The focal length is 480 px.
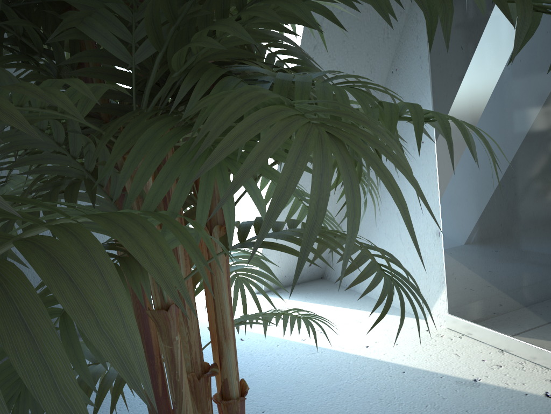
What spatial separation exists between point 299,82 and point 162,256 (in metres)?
0.21

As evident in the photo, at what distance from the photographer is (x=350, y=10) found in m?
1.73

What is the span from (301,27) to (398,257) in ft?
3.47

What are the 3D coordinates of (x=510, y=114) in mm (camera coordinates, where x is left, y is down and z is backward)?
(-732, -289, -1487)

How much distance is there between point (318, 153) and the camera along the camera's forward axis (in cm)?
22

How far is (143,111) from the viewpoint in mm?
438

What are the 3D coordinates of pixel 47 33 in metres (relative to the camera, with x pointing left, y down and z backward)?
(0.23, -0.17, -0.48)

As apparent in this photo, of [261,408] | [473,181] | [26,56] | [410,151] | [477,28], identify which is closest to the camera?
[26,56]

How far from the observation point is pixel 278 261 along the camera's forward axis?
2.54m

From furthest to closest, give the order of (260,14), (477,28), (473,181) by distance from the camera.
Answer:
1. (473,181)
2. (477,28)
3. (260,14)

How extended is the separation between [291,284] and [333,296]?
34cm

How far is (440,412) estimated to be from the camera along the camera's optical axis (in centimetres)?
133

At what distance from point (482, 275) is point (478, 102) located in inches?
23.7

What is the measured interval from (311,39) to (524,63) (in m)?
0.72

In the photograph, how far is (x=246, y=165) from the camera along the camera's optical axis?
0.21m

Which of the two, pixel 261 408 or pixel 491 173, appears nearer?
pixel 261 408

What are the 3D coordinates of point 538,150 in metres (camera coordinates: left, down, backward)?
(-0.78, -0.17, -1.42)

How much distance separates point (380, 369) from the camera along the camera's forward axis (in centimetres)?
161

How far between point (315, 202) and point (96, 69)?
0.36 meters

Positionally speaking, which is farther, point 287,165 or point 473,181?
point 473,181

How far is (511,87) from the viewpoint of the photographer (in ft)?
4.82

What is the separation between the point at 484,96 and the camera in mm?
1565

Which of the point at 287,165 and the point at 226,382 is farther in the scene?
the point at 226,382
